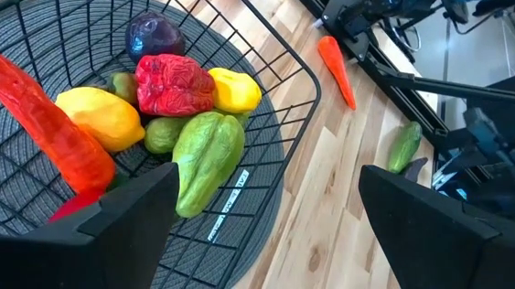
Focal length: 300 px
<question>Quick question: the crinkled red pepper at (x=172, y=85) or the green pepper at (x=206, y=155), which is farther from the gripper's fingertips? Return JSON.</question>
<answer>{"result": "crinkled red pepper"}</answer>
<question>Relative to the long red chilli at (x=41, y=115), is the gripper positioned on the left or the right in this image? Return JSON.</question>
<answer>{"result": "right"}</answer>
